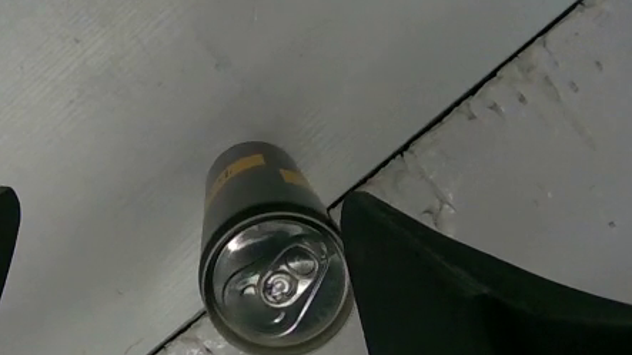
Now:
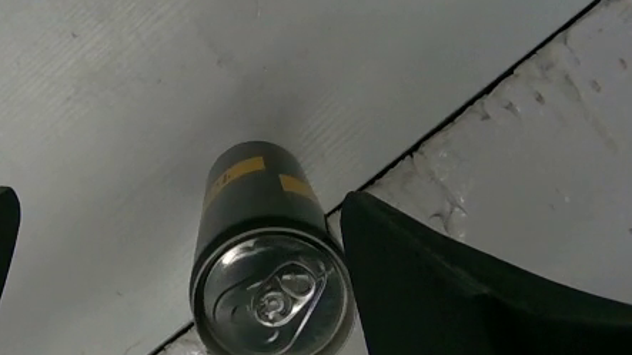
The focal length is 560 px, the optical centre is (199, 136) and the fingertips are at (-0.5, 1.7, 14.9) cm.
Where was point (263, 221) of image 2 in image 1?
[268, 207]
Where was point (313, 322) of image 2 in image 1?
[316, 303]
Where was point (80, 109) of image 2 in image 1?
[83, 111]
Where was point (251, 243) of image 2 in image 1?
[258, 227]
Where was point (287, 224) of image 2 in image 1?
[291, 209]
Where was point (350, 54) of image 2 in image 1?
[342, 59]
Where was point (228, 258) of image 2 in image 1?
[235, 242]
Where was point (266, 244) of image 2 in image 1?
[271, 229]
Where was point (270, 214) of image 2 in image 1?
[275, 200]
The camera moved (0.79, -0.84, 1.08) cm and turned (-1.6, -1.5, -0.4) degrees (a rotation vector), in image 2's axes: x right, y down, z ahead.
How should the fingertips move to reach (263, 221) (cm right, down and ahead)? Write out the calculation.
Same point in image 1: (268, 207)
Lens distortion: small
Without the rotation = (268, 207) rotated by (1.6, 1.5, 0.4) degrees = (282, 192)
Disparity in y = 192 - 221 = -29 px
Pixels from centre = 192 - 136 = 56 px
Depth = (focal length × move down - pixels from centre × move ahead) / disparity = (560 × (-0.84) - 56 × 1.08) / (-29) = (-470.4 - 60.48) / (-29) = -530.88 / (-29) = 18.3 cm
Right of the camera = (x - centre x) × depth / focal length = (263 - 199) × 18.3 / 560 = 2.1 cm
Down from the camera = (y - centre y) × depth / focal length = (221 - 136) × 18.3 / 560 = 2.8 cm
Offset = (right, down, depth) - fingertips = (2.1, 2.8, 18.3) - (-0.5, 1.7, 14.9) = (2.6, 1.1, 3.4) cm
Between the fingers? no
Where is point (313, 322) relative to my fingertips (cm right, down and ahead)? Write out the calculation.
Same point in image 1: (316, 303)
Lens distortion: small
Without the rotation = (316, 303) rotated by (1.6, 1.5, 0.4) degrees = (329, 288)
Disparity in y = 288 - 322 = -34 px
Pixels from centre = 288 - 136 = 152 px
Depth = (focal length × move down - pixels from centre × move ahead) / disparity = (560 × (-0.84) - 152 × 1.08) / (-34) = (-470.4 - 164.16) / (-34) = -634.56 / (-34) = 18.7 cm
Right of the camera = (x - centre x) × depth / focal length = (313 - 199) × 18.7 / 560 = 3.8 cm
Down from the camera = (y - centre y) × depth / focal length = (322 - 136) × 18.7 / 560 = 6.2 cm
Offset = (right, down, depth) - fingertips = (3.8, 6.2, 18.7) - (-0.5, 1.7, 14.9) = (4.3, 4.5, 3.8) cm
Between the fingers? no
